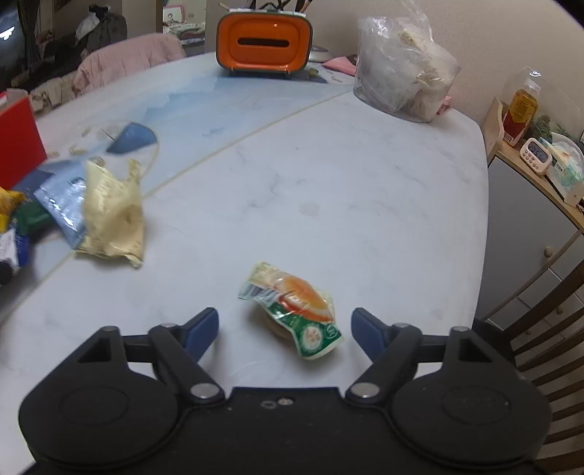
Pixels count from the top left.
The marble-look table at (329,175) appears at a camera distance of 11.1 inches.
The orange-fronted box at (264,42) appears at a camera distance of 16.4 inches.
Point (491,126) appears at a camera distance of 18.2 inches.
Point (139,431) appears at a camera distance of 1.5 inches.
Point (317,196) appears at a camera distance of 10.1 inches.
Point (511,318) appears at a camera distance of 21.9 inches.
